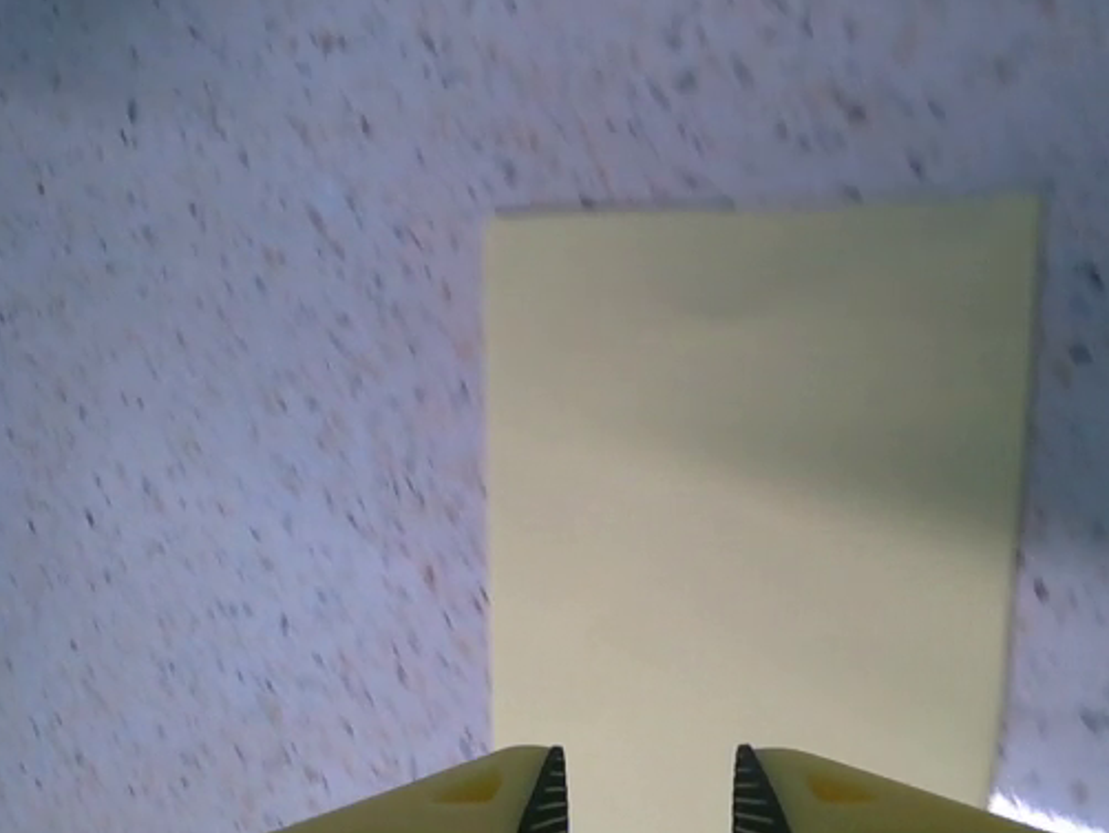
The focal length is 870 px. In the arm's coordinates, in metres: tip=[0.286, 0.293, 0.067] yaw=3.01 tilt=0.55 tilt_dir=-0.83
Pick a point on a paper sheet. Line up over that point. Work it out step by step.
Paper sheet: pixel (758, 484)
Going straight down, the gripper lands at: (801, 632)
Error right in the image ≈ -0.007 m
Error up in the image ≈ 0.025 m
Image right, in the arm's axes = (cos(yaw), sin(yaw)) = (cos(3.01), sin(3.01)) = (-0.991, 0.131)
Image up, in the arm's axes = (-sin(yaw), cos(yaw)) = (-0.131, -0.991)
Move = error right × image right + error up × image up = -0.007 × (-0.991, 0.131) + 0.025 × (-0.131, -0.991) = (0.004, -0.026) m
Target = tip + move = (0.286, 0.293) + (0.004, -0.026) = (0.290, 0.267) m
Length of the move = √(0.004² + (-0.026)²) = 0.026 m
Lined up already (within 0.02 m)? 0.026 ≥ 0.02, so no
